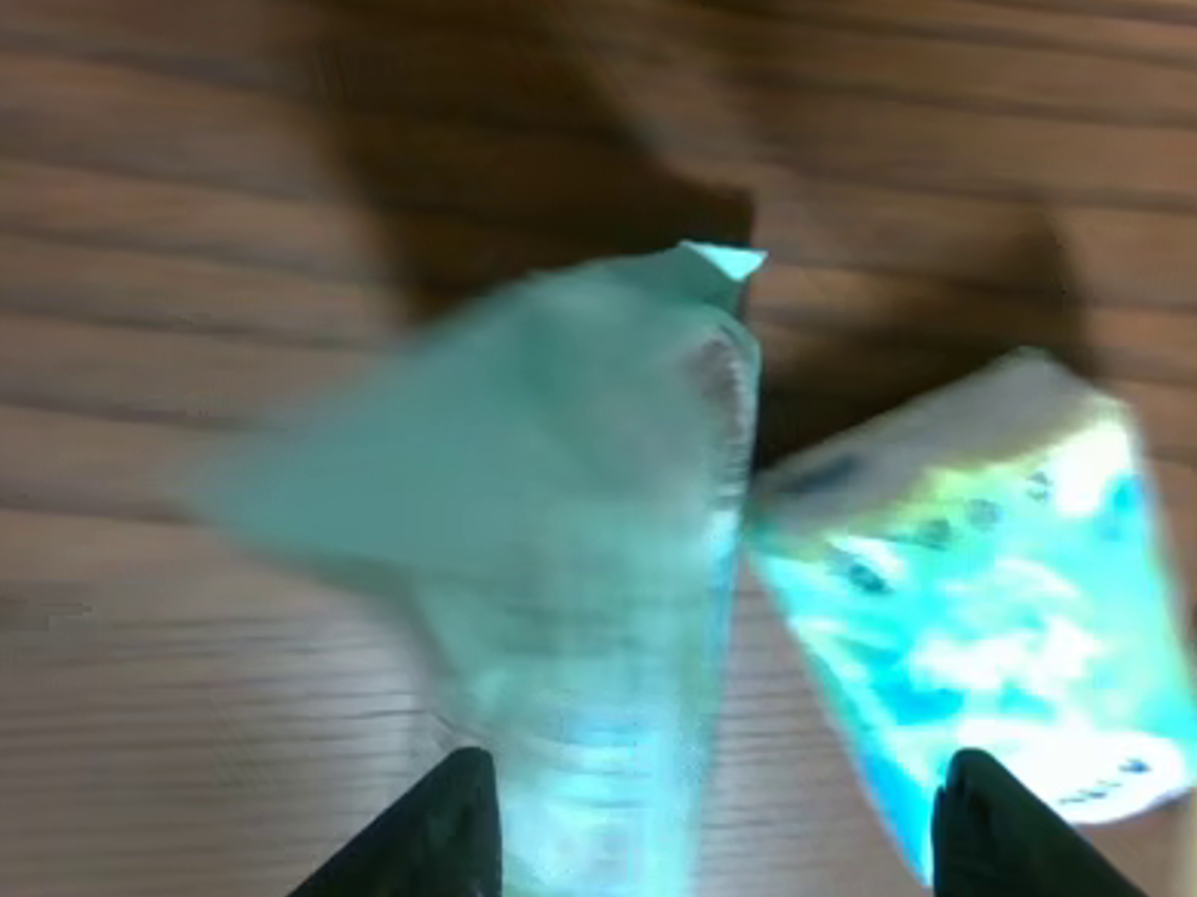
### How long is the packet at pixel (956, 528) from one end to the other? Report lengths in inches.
2.8 inches

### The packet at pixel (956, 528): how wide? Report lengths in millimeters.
50 millimeters

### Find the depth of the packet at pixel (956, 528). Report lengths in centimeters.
12.8 centimeters

